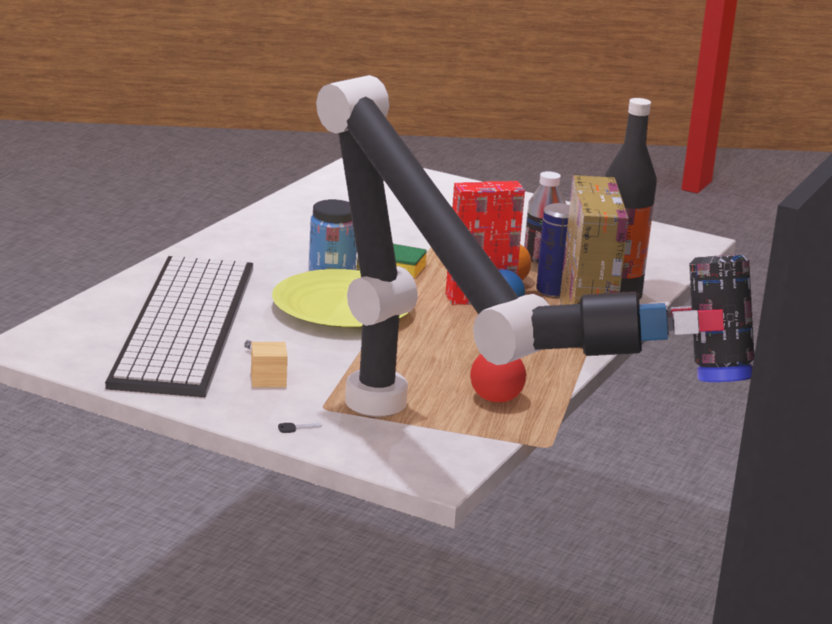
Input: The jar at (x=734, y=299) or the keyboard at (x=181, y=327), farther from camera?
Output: The keyboard.
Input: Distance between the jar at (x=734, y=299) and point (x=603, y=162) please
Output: ~3.65 metres.
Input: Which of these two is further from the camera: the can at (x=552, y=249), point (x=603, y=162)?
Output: Point (x=603, y=162).
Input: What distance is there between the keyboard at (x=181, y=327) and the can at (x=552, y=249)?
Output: ~0.57 metres.
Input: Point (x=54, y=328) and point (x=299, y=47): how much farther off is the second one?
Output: ~2.97 metres.
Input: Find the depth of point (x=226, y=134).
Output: ~5.39 metres.
